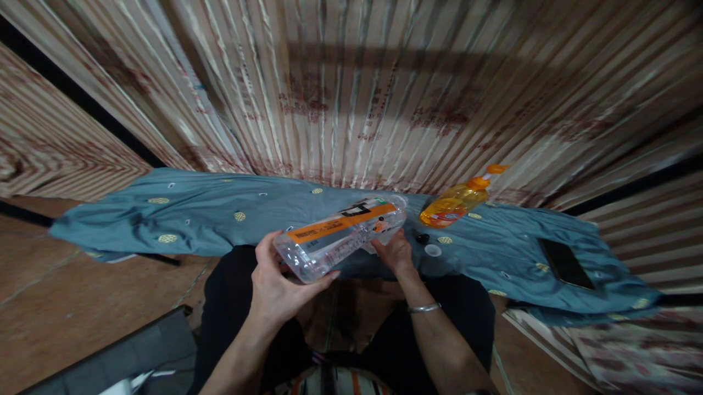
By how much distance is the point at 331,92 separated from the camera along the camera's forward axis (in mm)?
693

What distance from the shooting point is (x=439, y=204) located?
0.470 m

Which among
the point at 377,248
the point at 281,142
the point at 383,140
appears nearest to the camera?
the point at 377,248

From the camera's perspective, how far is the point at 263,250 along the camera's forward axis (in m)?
0.210

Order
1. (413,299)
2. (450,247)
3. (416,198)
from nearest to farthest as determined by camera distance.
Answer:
1. (413,299)
2. (450,247)
3. (416,198)

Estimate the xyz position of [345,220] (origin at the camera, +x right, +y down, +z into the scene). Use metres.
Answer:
(0.000, 0.033, 0.234)

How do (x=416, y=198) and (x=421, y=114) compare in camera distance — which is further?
(x=421, y=114)

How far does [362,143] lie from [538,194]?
1059 mm

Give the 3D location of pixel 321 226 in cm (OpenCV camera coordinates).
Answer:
(-3.1, 4.2, 22.3)

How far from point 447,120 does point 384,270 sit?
77.3 cm

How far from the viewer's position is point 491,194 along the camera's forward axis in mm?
1059

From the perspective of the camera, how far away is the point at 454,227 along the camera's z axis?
21.37 inches

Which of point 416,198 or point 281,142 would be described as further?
point 281,142

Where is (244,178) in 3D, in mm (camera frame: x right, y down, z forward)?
(-356, -110, 617)

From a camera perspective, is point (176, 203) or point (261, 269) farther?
point (176, 203)

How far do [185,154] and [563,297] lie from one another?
176.4 cm

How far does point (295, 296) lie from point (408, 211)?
0.482 m

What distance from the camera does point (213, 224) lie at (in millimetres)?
484

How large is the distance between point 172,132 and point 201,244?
39.77 inches

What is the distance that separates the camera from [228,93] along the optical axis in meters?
0.788

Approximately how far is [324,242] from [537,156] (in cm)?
124.3

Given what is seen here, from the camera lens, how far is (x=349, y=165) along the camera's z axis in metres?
0.960

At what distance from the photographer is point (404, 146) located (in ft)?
2.752
